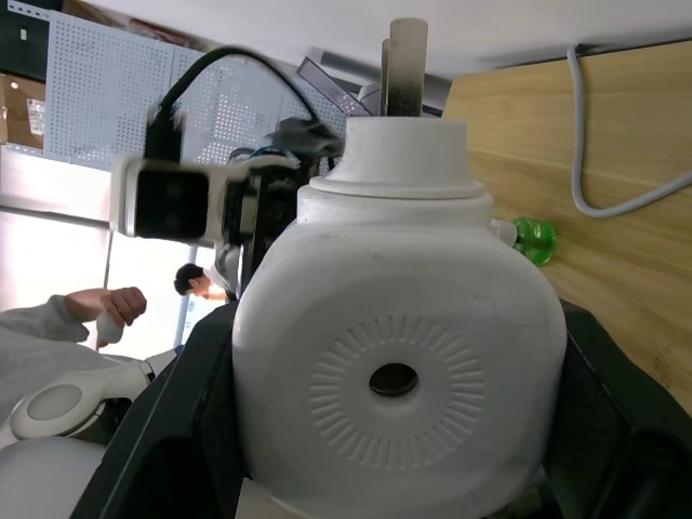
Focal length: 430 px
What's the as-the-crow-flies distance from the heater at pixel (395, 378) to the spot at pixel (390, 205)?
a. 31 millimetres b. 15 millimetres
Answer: a
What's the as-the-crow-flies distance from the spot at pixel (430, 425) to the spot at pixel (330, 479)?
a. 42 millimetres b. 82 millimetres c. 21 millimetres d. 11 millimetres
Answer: c
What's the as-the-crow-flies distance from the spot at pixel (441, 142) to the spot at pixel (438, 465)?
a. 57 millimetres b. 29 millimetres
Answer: a
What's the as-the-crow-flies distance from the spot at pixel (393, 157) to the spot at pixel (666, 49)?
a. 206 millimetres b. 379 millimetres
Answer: b
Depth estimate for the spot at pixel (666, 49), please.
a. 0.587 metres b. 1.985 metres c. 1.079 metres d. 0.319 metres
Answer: d
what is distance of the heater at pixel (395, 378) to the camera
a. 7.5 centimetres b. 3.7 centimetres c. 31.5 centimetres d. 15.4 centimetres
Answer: a
